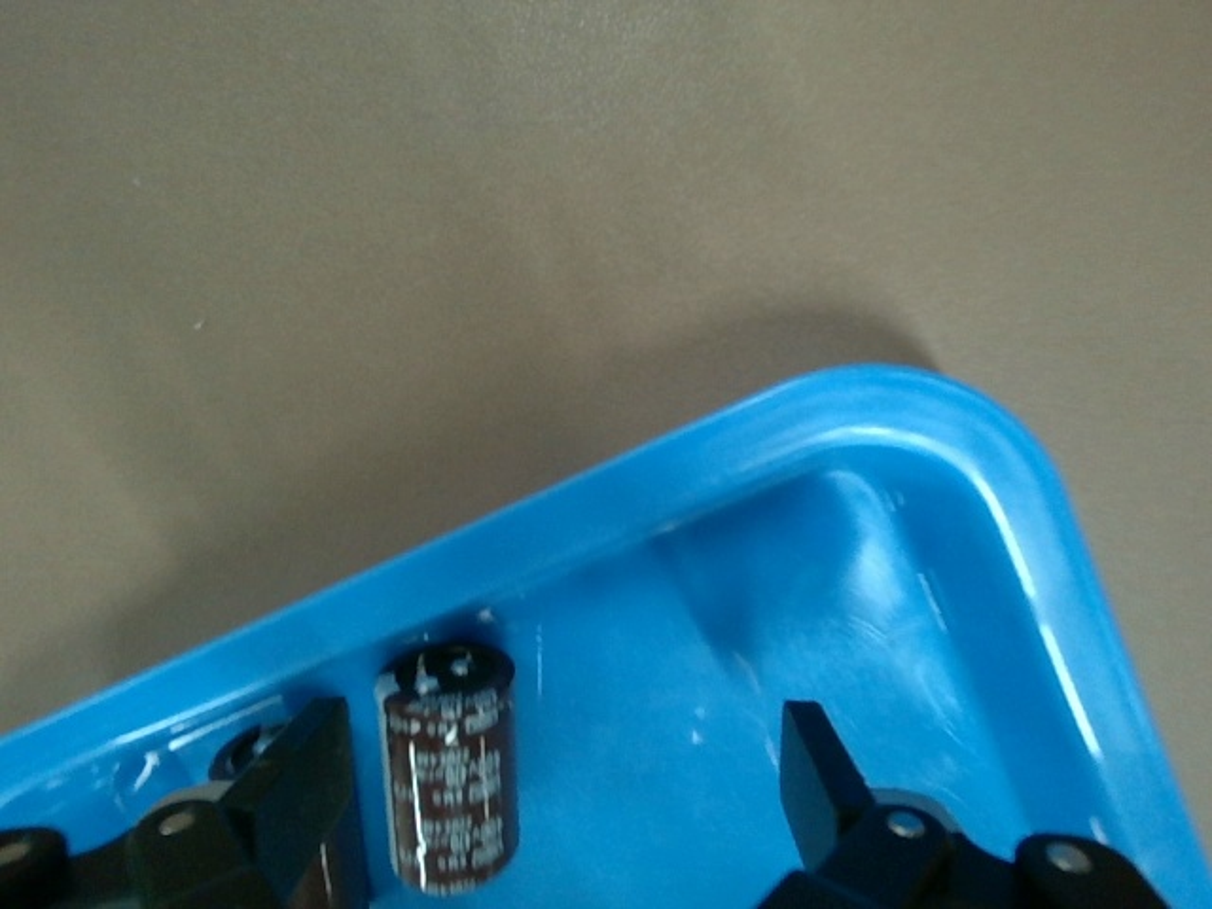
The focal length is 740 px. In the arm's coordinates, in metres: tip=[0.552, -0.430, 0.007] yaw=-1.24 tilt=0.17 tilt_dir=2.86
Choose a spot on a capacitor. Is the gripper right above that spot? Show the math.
Capacitor: at (451, 788)
Going straight down, the gripper lands at: (573, 713)
Gap right in the picture ≈ -0.022 m
Gap up in the picture ≈ -0.002 m
Picture right, in the arm's axes = (cos(yaw), sin(yaw)) = (cos(-1.24), sin(-1.24)) = (0.325, -0.946)
Picture up, in the arm's axes = (-sin(yaw), cos(yaw)) = (0.946, 0.325)
Move = gap right × picture right + gap up × picture up = -0.022 × (0.325, -0.946) + (-0.002) × (0.946, 0.325) = (-0.009, 0.020) m
Target = tip + move = (0.552, -0.430) + (-0.009, 0.020) = (0.543, -0.410) m
Length of the move = √((-0.009)² + 0.020²) = 0.022 m
Lined up (within 0.02 m)? 0.022 ≥ 0.02, so no
